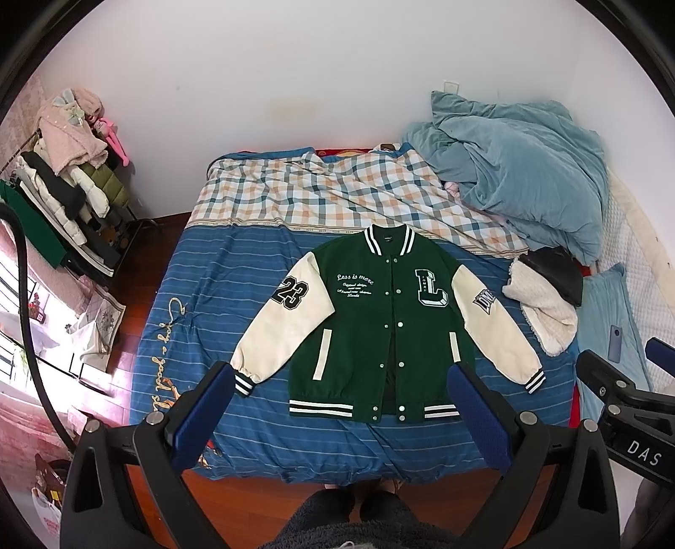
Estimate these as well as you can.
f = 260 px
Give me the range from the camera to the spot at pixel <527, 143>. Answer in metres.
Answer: 0.597 metres
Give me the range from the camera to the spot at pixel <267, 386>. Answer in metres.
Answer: 0.590 metres
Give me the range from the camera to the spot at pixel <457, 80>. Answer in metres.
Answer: 0.793 metres
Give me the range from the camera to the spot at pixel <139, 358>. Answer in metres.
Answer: 0.629 metres
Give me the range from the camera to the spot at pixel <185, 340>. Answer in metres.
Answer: 0.674 metres
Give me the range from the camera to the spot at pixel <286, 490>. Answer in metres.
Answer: 0.737 metres
